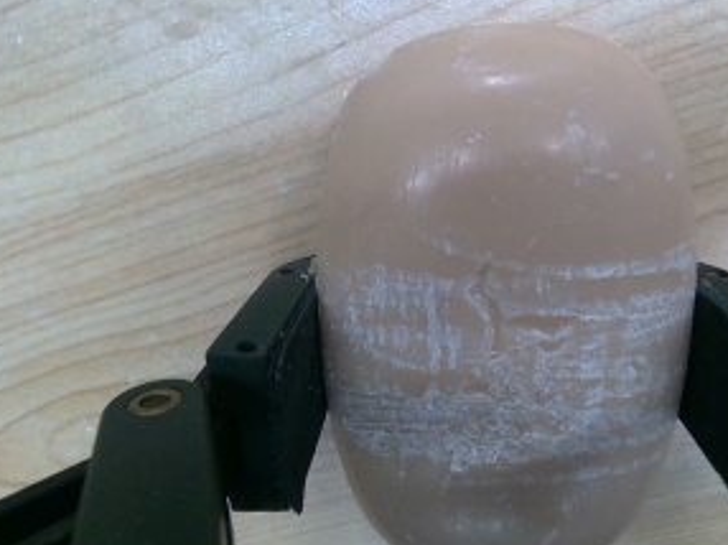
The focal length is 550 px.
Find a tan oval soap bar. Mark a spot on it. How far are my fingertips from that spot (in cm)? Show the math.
Where the fingertips would meet: pixel (489, 297), depth ≈ 11.2 cm
Tan oval soap bar: pixel (505, 261), depth ≈ 6.5 cm
Ahead = object depth − fingertip depth = 6.5 − 11.2 = -4.7 cm
Right of the fingertips ≈ -0.2 cm
Down from the fingertips ≈ -0.5 cm
Total distance = √(ahead² + right² + down²) = √((-4.7)² + (-0.2)² + (-0.5)²) = 4.7 cm
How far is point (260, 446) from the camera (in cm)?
6.8
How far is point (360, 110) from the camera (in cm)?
6.9
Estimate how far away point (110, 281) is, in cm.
10.3
